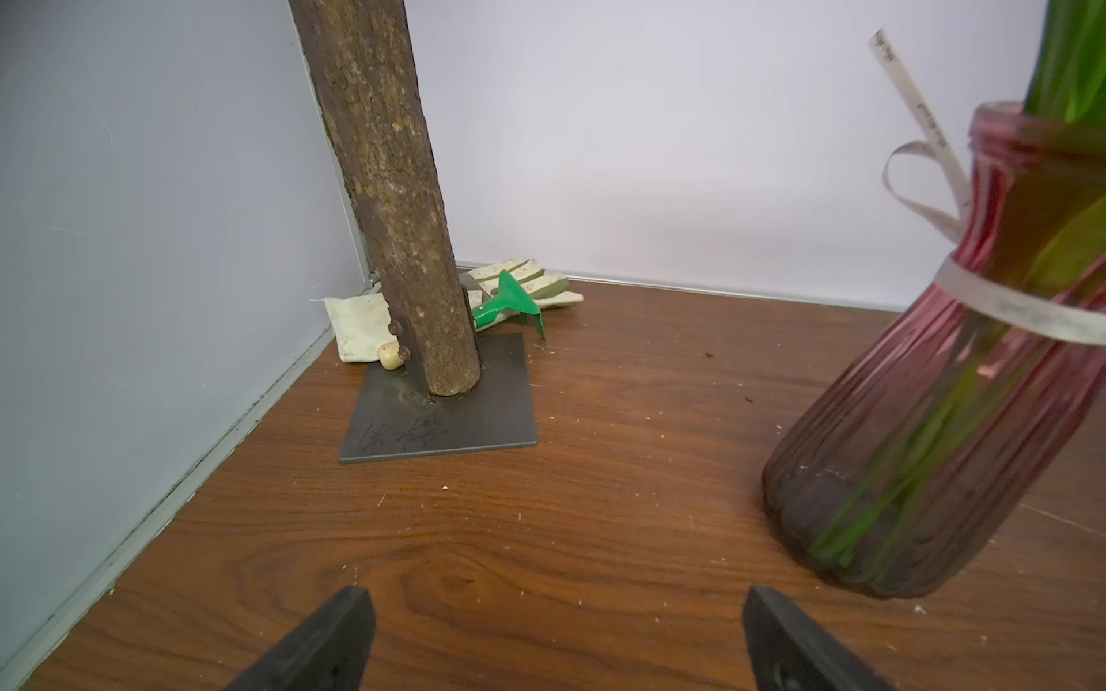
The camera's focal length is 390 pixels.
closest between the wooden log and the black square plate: the wooden log
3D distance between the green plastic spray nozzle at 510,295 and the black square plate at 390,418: 161mm
